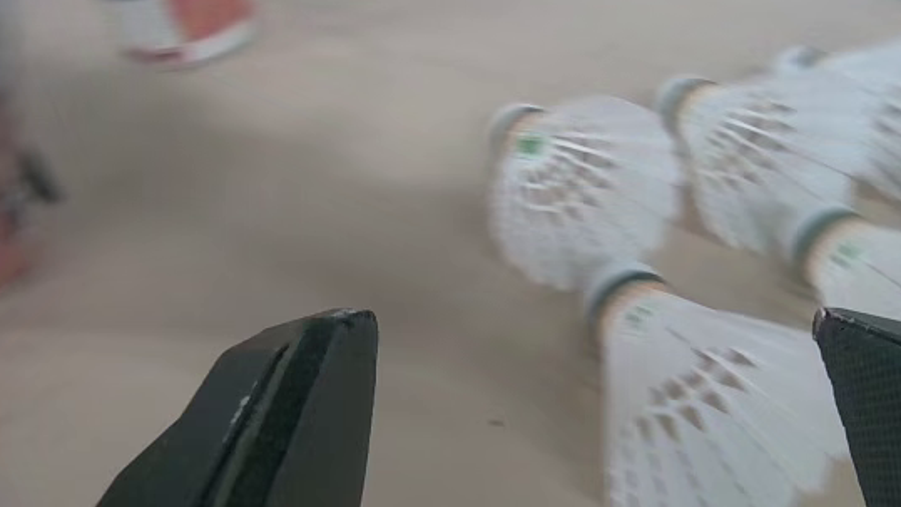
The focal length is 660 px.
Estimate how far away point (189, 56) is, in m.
0.327
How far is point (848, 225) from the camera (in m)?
0.197
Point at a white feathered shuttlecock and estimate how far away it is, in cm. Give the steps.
Pixel: (776, 141)
Endpoints: (689, 167), (864, 158)
Size in the image = sqrt((864 - 689)^2 + (167 - 158)^2) = 175 px
True size ≈ 6.1 cm
Distance = focal length * true size / size in the image = 660 * 6.1 / 175 = 23.0 cm
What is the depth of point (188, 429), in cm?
6.3
